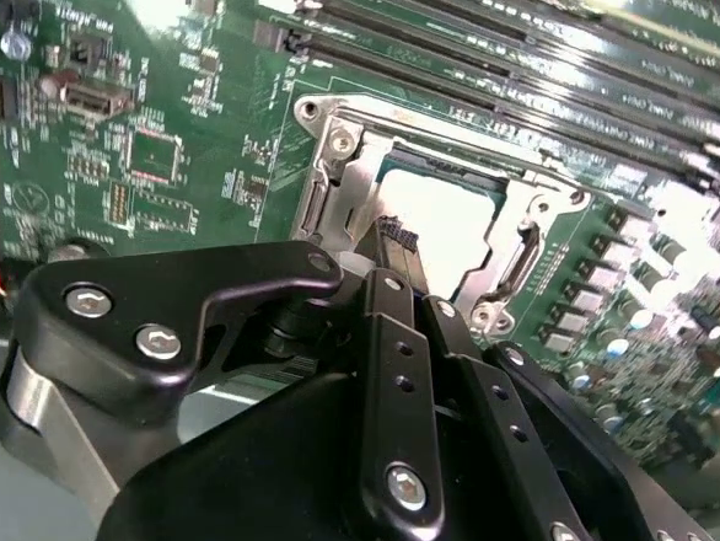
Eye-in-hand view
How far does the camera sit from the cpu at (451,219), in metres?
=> Roughly 0.16 metres.
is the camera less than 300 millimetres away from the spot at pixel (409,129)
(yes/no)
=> Yes.
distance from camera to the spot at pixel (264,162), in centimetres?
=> Roughly 16 centimetres.
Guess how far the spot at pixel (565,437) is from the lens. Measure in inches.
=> Roughly 4 inches.
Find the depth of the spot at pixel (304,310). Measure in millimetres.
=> Roughly 112 millimetres.
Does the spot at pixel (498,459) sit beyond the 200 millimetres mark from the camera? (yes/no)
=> No.
